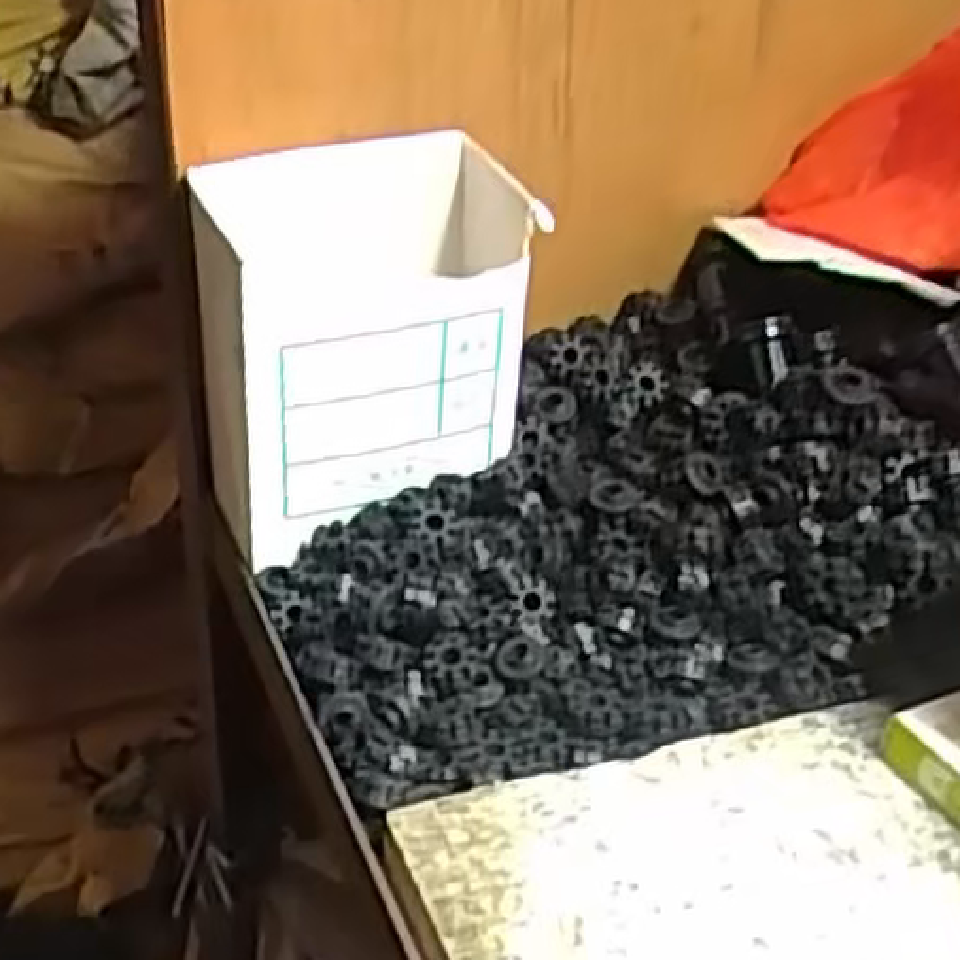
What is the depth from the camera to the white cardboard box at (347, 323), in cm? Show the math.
Edge pixels: (283, 150), (283, 565)
Real span across the view ≈ 16.7 cm
Apparent span = 565 - 150 = 415 px
Focal length ≈ 1360 px
Distance from the camera = focal length * real span / apparent span = 1360 * 16.7 / 415 = 54.7 cm
